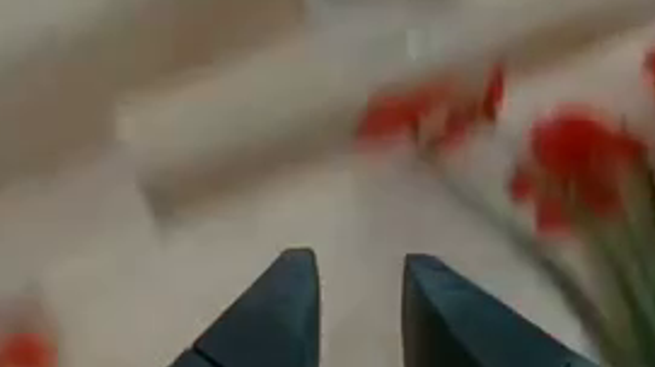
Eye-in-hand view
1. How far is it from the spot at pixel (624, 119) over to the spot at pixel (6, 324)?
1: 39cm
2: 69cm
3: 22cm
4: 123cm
3
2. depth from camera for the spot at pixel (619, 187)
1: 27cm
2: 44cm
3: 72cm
1
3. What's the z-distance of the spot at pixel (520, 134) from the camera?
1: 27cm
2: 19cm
1
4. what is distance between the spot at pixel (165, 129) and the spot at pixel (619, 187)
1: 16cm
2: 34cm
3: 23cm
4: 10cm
1
